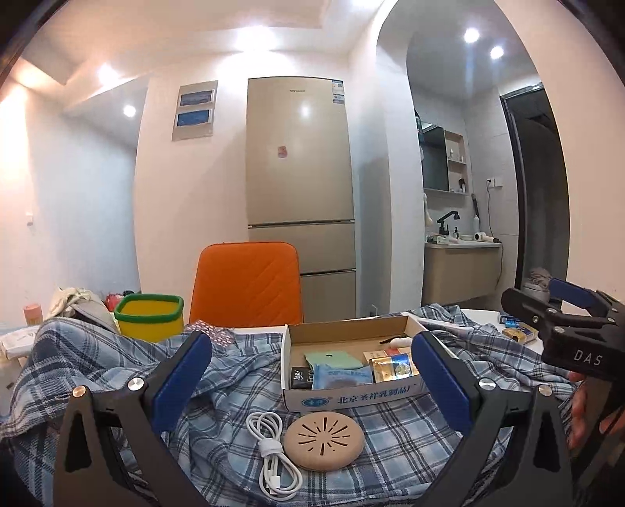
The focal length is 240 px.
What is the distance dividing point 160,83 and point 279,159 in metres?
1.48

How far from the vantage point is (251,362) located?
1.140ft

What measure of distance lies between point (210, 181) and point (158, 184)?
41.5 cm

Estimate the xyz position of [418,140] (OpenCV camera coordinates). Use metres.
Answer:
(0.665, -0.769, 1.261)

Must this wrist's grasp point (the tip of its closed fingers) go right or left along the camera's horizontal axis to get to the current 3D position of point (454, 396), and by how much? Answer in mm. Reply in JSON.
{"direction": "right", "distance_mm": 49}

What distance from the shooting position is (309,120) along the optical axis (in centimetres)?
106.3

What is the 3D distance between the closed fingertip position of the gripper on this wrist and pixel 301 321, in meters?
0.55

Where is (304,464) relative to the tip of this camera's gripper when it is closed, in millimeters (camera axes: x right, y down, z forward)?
(-7, 152, 33)

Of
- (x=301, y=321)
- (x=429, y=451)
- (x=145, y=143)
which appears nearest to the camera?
(x=429, y=451)

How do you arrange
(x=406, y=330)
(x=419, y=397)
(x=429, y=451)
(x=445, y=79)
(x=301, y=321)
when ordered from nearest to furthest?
(x=429, y=451) < (x=419, y=397) < (x=406, y=330) < (x=301, y=321) < (x=445, y=79)

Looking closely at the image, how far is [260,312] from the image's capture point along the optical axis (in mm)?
696

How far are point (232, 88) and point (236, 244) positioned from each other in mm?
1473

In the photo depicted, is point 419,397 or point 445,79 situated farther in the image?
point 445,79

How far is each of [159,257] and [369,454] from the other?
5.827ft

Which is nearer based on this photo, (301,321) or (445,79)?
(301,321)

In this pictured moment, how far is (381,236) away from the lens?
1451 mm

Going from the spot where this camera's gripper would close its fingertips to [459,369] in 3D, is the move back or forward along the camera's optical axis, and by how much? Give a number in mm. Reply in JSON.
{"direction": "back", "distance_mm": 60}

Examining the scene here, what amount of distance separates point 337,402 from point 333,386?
0.082 ft

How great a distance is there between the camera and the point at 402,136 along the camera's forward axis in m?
1.24

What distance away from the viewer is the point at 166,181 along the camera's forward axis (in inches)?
55.93

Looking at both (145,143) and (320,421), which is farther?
(145,143)

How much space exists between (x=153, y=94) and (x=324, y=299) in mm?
2057

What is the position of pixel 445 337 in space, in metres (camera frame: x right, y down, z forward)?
(0.252, 0.141, 0.388)

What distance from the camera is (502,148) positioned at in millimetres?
1406

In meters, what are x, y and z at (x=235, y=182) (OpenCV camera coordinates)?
(-0.528, -0.554, 1.526)

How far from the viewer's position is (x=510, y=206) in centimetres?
146.3

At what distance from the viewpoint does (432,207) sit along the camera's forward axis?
1811mm
